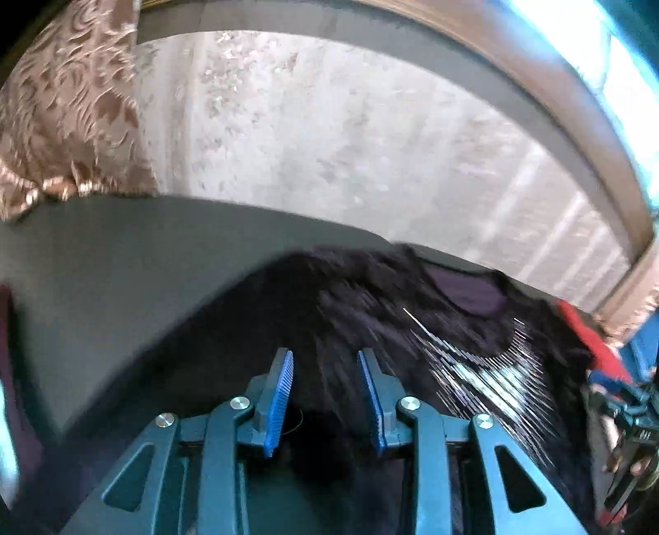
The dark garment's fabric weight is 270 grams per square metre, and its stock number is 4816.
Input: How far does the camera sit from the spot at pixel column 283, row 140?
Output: Measured from the camera, the spot at pixel column 283, row 140 is 11.1 in away.
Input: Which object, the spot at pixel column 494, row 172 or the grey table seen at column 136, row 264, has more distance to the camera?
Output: For the spot at pixel column 494, row 172 versus the grey table seen at column 136, row 264, the deeper object is the spot at pixel column 494, row 172.
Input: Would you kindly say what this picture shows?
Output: It shows a robot gripper's view of a dark, furry-looking top with silvery embellishment laid out on a grey surface.
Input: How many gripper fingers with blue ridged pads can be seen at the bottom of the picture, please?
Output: Two fingers
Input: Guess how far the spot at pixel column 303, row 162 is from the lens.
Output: The camera is separated from the spot at pixel column 303, row 162 by 12.0 in.
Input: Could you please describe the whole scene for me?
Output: A dark, fuzzy garment with shiny silvery decoration near its neckline lies on a grey surface, with the two jaws of a gripper in front of it. Shiny patterned fabric is at the upper left, and a pale, worn-looking floor is visible beyond the surface. Some red and blue items are at the right edge, along with part of another dark mechanical device.
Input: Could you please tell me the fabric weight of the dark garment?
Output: The dark garment's fabric weight is 270 grams per square metre.
